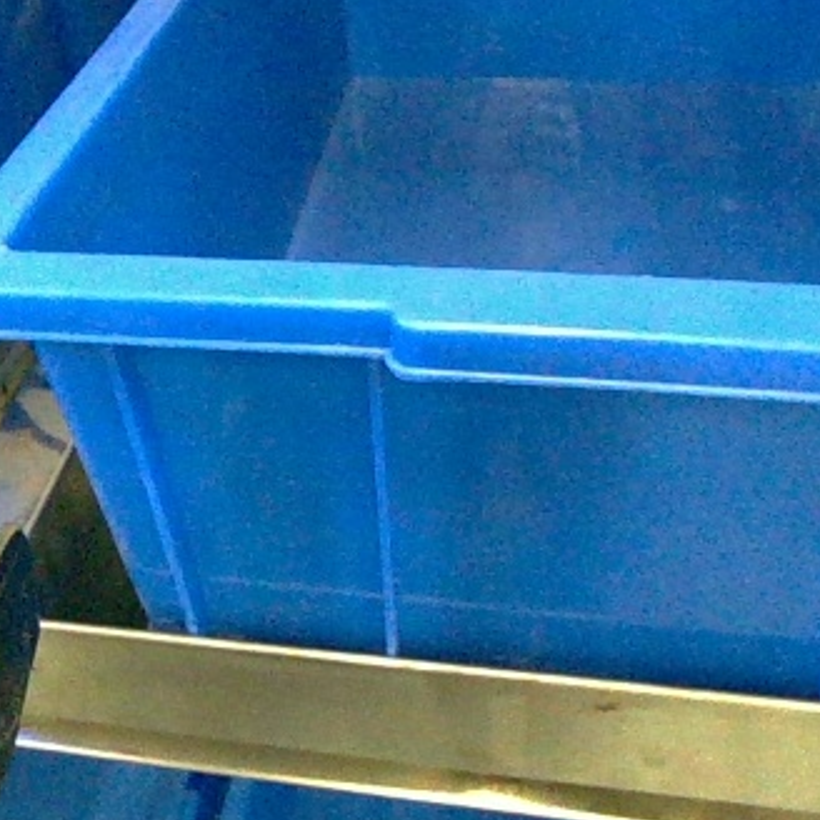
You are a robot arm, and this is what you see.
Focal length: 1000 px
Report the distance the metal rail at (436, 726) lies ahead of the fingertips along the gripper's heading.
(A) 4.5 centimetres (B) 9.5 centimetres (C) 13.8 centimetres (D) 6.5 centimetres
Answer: C
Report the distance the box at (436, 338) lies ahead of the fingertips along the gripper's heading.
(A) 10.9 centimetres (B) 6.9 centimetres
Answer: A
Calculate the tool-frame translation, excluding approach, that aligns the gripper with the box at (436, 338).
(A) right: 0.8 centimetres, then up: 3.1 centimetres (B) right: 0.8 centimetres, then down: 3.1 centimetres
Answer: B
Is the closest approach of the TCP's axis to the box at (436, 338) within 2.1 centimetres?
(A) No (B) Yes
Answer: A
